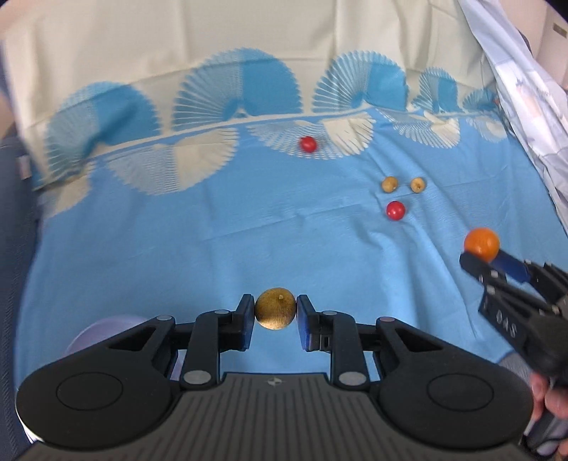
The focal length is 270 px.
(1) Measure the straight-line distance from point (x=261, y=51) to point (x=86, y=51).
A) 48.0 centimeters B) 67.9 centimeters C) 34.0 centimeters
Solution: C
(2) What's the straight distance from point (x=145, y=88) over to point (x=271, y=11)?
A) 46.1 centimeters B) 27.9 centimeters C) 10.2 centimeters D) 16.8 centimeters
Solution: B
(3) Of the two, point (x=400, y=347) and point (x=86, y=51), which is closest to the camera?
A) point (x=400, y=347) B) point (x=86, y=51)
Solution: A
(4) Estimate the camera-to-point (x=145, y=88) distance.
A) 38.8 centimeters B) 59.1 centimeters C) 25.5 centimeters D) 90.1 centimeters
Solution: A
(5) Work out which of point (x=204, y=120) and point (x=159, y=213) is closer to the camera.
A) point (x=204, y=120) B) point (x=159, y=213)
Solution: B
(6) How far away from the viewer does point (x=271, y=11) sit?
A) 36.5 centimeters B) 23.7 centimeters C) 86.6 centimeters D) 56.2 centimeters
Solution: A
